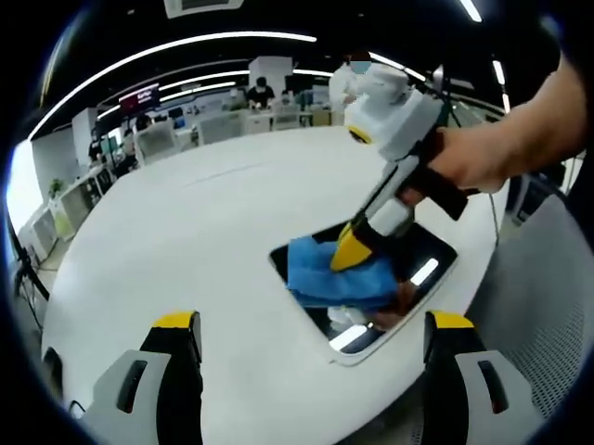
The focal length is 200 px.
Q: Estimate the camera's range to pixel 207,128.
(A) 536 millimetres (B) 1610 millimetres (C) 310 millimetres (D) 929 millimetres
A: B
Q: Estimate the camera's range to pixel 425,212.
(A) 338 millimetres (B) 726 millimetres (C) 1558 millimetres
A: A
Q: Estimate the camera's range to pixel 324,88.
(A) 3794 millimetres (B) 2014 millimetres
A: A
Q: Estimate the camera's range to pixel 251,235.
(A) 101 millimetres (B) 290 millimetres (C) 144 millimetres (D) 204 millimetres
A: B
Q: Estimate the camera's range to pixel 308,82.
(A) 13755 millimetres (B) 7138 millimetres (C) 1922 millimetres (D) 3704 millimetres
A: D
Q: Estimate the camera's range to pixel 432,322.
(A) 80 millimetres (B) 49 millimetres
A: A
